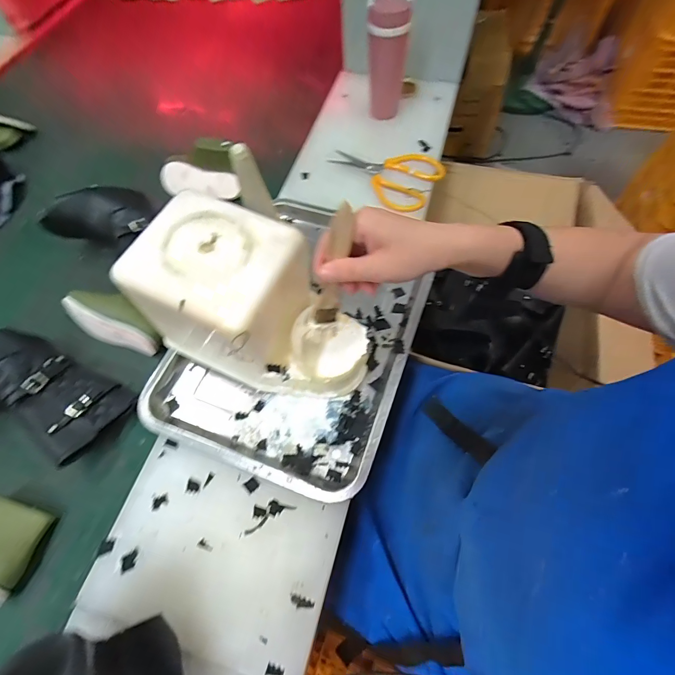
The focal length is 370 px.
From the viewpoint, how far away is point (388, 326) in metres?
0.50

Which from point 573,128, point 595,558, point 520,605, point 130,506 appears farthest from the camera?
point 573,128

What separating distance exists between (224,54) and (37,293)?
29.42 inches

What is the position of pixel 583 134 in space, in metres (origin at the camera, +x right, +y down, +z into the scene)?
(1.312, -1.084, 1.984)

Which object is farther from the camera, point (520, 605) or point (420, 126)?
point (420, 126)

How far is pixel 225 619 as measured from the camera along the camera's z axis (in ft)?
1.22

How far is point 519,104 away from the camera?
2048 mm

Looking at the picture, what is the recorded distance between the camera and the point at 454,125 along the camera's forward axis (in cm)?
169.8

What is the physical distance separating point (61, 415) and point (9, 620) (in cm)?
22.5

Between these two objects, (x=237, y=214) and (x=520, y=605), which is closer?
(x=520, y=605)

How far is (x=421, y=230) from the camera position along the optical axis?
0.30 metres

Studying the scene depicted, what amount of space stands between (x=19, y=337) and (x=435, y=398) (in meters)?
0.58

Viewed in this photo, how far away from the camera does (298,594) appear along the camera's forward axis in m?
0.37

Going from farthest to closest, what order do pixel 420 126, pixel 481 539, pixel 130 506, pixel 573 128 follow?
pixel 573 128
pixel 420 126
pixel 130 506
pixel 481 539

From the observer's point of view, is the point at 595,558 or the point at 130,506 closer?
the point at 595,558

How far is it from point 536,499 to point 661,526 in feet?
0.29

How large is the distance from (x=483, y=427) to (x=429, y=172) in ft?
1.40

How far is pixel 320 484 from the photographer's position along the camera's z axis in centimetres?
41.4

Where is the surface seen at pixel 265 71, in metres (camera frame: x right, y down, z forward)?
(-0.186, -0.690, 0.963)

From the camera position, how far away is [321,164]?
658mm

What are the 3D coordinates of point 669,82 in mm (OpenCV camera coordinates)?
(1634, -1257, 1828)

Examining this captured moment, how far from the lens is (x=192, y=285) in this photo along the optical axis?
0.34 m

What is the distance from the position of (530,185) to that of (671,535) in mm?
895
